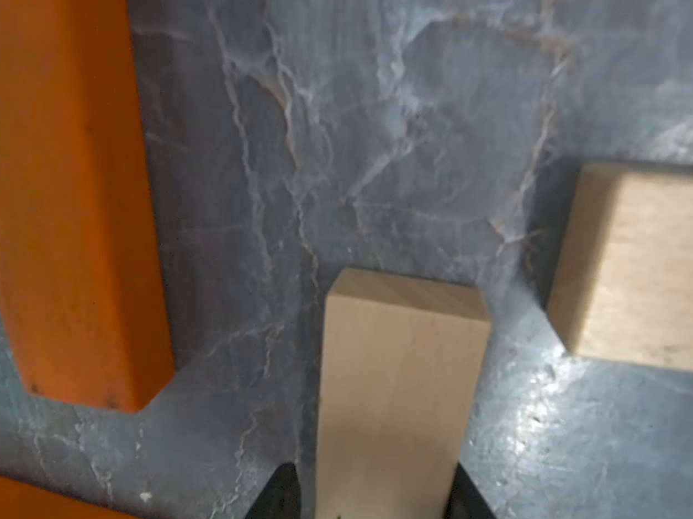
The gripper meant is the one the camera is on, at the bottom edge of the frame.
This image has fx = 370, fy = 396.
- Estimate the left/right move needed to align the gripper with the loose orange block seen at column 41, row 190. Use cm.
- 6.7 cm to the left
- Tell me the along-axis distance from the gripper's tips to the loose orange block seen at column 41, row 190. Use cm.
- ~1.1 cm
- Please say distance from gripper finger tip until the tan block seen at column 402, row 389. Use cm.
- ~3.9 cm
